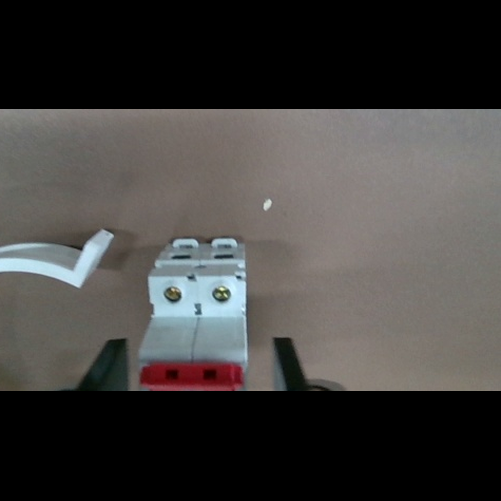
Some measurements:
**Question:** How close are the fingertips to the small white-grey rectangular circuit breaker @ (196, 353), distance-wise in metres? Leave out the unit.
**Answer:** 0.028

